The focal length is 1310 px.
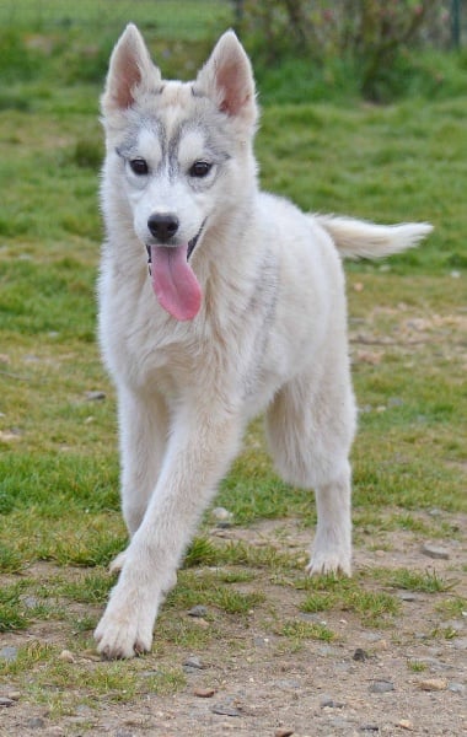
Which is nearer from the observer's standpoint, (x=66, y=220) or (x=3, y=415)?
(x=3, y=415)

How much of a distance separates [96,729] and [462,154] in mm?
9986

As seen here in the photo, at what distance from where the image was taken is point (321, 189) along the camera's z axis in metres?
11.5

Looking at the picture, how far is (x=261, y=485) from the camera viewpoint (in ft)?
19.7

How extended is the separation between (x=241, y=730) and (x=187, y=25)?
12752 mm

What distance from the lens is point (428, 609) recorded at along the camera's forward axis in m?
4.66

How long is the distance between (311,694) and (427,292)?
19.8 ft

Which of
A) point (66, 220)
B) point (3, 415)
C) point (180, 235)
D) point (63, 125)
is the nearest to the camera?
point (180, 235)

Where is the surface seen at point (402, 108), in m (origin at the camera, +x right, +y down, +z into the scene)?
(1.77, -2.73, 13.74)

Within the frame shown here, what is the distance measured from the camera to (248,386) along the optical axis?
4.48 m

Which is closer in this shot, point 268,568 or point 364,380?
point 268,568

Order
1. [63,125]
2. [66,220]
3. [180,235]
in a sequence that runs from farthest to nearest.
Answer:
1. [63,125]
2. [66,220]
3. [180,235]

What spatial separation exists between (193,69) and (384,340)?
643 cm

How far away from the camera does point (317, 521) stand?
5.27 metres

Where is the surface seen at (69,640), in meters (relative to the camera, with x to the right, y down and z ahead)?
(-0.52, 0.86, 4.16)

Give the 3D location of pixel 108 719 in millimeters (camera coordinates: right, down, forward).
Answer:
(-341, 958, 3578)

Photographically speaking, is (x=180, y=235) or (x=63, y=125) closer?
(x=180, y=235)

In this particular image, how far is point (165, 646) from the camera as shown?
416 centimetres

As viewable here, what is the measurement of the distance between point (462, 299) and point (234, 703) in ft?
20.3

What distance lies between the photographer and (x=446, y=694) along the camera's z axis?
3.89m

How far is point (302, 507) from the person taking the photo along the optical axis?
5820mm

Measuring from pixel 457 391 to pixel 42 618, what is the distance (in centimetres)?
390

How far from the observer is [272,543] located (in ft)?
17.6
